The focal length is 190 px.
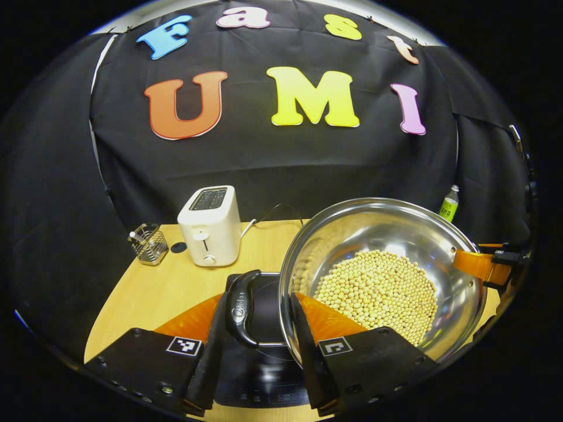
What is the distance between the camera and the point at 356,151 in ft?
2.10

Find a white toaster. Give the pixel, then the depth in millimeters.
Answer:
[209,232], 365 millimeters

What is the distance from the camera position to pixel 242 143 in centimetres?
58.2

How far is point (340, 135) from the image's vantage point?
61.1cm

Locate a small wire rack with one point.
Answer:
[148,242]

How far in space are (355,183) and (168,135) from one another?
721 mm

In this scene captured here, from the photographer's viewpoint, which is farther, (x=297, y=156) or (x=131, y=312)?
(x=297, y=156)

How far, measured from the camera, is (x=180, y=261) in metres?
0.42

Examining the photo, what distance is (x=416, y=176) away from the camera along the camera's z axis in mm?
706

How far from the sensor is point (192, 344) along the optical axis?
0.177 feet

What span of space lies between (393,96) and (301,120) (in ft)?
1.50

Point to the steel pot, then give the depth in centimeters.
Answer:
[390,235], 23.0 centimeters

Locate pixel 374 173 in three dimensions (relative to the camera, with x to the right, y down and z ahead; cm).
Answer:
(38.2, -17.2, 68.8)

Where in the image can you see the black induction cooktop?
(258,375)

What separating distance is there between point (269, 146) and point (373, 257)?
0.52m

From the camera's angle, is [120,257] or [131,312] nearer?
[131,312]

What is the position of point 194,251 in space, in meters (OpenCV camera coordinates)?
(-0.197, 0.104, 0.384)

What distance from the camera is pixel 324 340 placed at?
0.208ft

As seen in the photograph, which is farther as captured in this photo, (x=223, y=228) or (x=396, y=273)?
(x=223, y=228)

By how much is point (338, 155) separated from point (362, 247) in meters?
0.51

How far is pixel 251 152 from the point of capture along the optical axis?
1.969 ft
